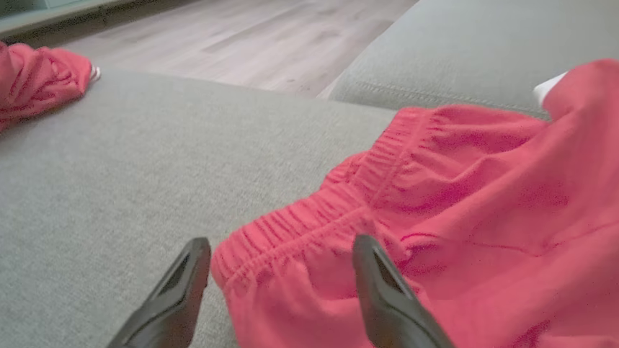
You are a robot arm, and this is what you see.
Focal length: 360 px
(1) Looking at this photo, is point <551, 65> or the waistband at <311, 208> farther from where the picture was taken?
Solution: point <551, 65>
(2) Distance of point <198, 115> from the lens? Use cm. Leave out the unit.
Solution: 30.6
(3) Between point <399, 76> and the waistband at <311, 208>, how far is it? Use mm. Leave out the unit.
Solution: 399
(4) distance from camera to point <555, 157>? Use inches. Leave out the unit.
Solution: 6.6
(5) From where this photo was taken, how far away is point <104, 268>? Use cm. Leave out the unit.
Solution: 16.1
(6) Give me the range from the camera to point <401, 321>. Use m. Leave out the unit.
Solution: 0.075
